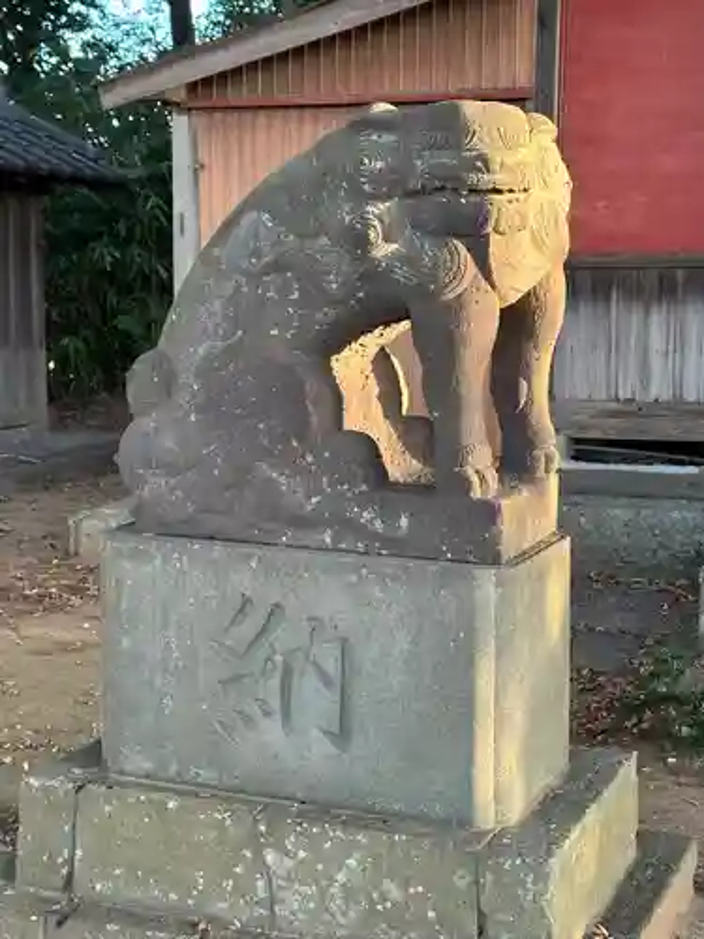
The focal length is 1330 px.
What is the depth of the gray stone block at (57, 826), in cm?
347.7
